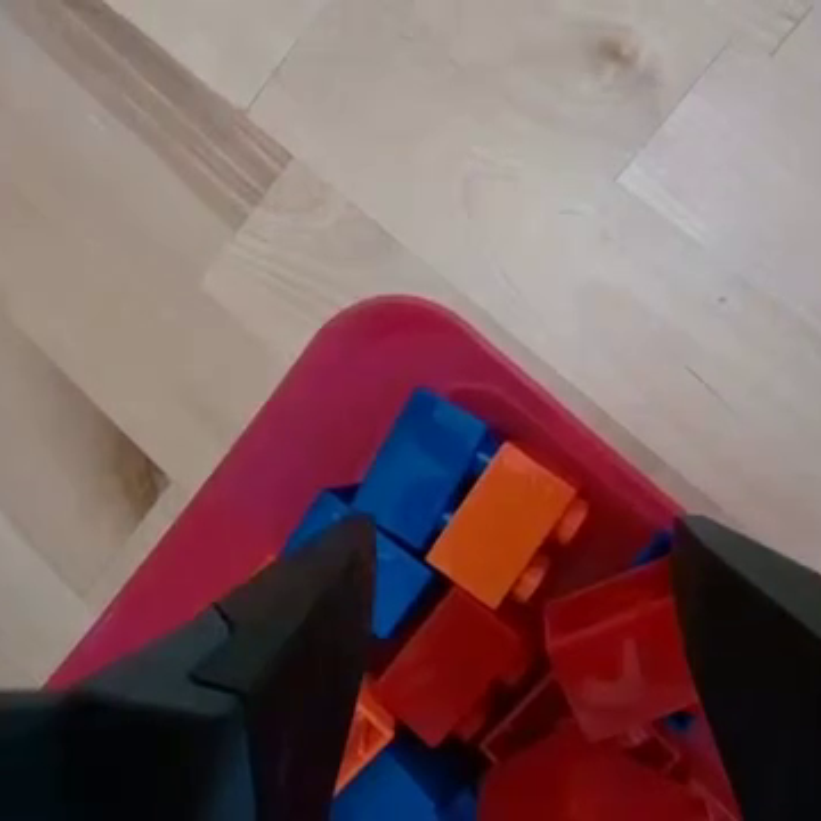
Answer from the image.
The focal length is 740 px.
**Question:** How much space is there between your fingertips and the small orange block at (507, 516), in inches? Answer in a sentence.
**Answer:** From the end effector fingertips to the small orange block at (507, 516) it is 1.7 in.

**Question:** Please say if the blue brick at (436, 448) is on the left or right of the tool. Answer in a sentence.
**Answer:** Aligning the TCP with the blue brick at (436, 448) requires a shift to the left.

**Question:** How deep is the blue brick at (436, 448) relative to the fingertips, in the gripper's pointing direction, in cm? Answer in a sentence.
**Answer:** Measured along the approach axis, the fingertips are short of the blue brick at (436, 448) by 4.8 cm.

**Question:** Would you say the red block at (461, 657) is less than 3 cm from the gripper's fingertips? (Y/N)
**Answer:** N

